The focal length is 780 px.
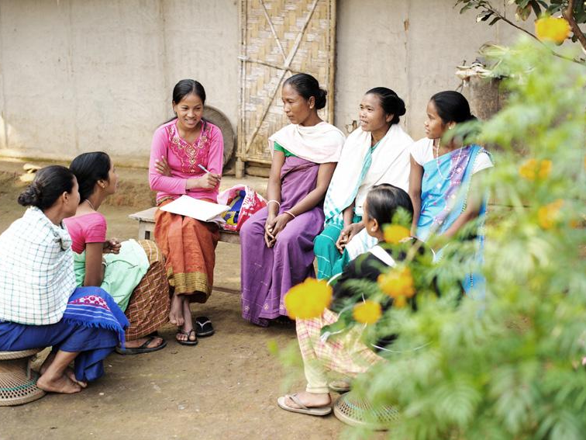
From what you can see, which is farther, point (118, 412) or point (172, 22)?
point (172, 22)

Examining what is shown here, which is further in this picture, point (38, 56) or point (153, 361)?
point (38, 56)

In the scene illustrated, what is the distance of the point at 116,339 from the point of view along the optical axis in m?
4.09

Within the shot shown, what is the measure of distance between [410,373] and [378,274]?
1.73 m

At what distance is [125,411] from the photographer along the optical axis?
154 inches

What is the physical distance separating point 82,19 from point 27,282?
21.2 ft

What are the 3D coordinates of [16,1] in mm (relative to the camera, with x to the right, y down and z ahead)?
(-3490, -2761, 9796)

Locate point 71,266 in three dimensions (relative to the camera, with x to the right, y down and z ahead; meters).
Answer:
(-1.14, 0.24, 4.01)

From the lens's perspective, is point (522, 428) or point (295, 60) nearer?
point (522, 428)

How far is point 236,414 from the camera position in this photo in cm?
387

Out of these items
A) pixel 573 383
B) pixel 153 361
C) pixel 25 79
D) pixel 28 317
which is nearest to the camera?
pixel 573 383

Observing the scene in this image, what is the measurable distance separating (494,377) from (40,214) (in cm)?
282

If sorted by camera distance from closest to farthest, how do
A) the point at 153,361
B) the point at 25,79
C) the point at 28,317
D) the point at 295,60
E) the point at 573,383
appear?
the point at 573,383, the point at 28,317, the point at 153,361, the point at 295,60, the point at 25,79

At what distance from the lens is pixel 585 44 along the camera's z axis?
4359 mm

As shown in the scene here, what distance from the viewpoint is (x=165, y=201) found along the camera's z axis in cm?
523

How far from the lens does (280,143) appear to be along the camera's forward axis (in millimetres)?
5159

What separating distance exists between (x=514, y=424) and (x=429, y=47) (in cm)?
672

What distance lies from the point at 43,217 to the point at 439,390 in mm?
2725

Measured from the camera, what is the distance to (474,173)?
4303 millimetres

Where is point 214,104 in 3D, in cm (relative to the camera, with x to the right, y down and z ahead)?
(-91, -134, 904)

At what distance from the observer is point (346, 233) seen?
15.6 ft

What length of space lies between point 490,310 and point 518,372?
136mm

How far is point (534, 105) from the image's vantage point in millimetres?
1627
